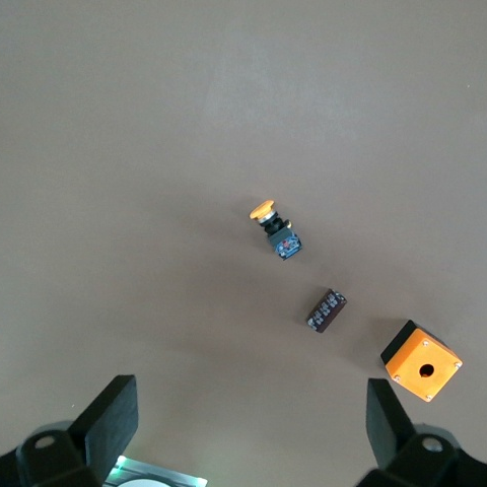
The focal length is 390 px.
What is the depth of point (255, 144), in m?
0.536
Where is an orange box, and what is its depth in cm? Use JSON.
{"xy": [419, 362], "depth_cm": 54.8}
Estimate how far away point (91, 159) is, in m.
0.538
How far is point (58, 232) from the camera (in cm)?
56.1
